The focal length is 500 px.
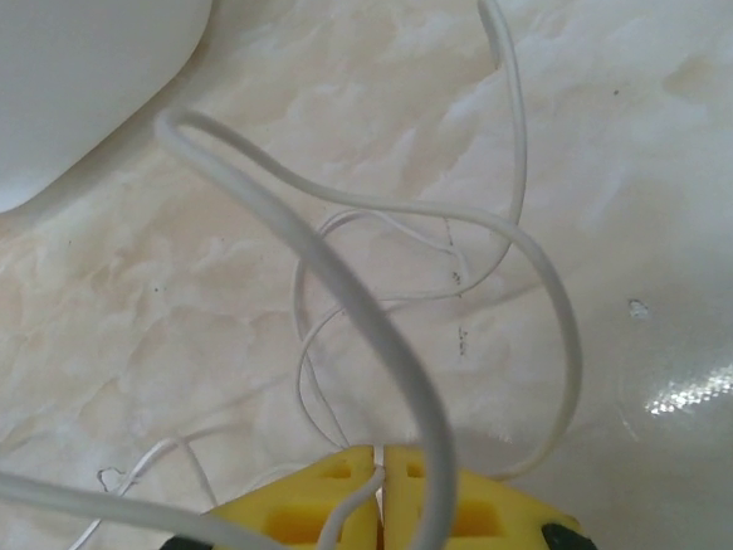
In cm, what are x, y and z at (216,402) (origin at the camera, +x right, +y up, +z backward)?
(-4.3, -3.7, -14.2)

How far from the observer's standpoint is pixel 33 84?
0.15 metres

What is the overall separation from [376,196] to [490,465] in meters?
0.08

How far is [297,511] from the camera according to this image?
0.07 metres

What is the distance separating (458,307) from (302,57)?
100 mm

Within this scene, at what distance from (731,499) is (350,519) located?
8.0 centimetres

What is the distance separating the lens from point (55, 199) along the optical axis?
0.629ft

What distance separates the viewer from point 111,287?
169 millimetres

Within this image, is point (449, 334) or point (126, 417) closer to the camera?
point (449, 334)

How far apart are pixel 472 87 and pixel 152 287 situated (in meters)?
0.12

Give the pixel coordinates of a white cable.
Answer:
(384, 344)

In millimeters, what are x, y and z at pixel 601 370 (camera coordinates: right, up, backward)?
(52, -21, -108)

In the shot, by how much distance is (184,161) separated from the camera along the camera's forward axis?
0.17m

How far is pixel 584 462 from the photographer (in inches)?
4.13

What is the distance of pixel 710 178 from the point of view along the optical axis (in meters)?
0.11

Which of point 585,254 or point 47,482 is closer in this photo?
point 585,254

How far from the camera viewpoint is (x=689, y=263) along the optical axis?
0.11 m

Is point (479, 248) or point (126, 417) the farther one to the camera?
point (126, 417)
